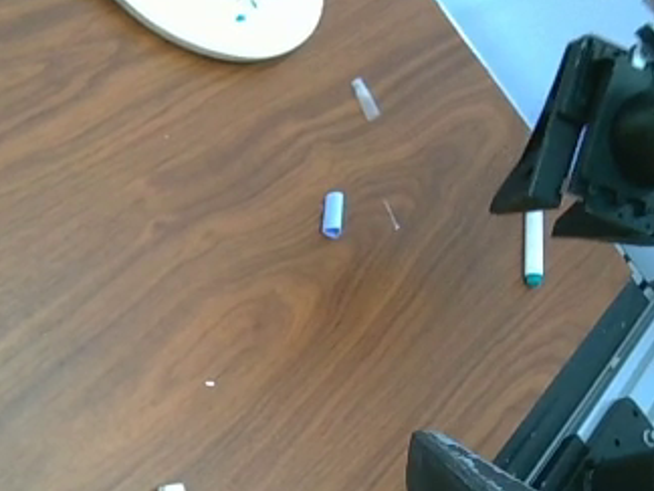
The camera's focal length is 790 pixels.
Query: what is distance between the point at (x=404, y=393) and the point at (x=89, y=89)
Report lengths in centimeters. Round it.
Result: Roughly 28 centimetres.
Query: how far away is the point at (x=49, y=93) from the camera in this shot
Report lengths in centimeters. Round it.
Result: About 45 centimetres from the camera.
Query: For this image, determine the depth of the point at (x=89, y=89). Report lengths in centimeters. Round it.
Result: 47 centimetres or so.
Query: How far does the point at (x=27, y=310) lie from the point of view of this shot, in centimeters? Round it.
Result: About 39 centimetres from the camera.
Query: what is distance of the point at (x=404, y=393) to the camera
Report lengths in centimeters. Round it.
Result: 52 centimetres or so.
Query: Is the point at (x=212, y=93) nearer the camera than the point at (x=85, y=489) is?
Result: No.
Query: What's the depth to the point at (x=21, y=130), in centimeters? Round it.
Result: The camera is 43 centimetres from the point at (x=21, y=130).
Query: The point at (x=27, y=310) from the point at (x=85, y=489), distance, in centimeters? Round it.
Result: 10 centimetres
